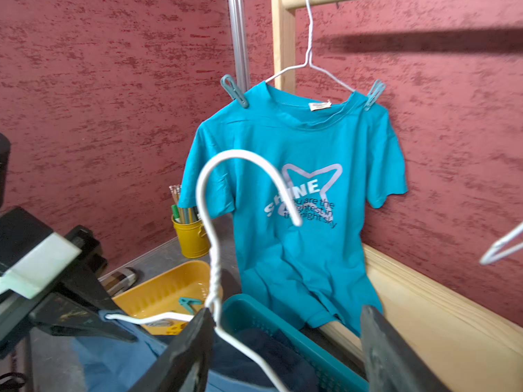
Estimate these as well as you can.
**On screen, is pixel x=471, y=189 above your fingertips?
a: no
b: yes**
b

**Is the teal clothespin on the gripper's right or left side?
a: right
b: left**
b

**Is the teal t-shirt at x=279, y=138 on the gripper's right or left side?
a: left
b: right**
a

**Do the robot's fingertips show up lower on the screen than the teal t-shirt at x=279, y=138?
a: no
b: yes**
b

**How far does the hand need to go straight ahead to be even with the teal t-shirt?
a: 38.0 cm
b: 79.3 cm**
a

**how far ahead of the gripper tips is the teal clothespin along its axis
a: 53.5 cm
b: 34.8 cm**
b

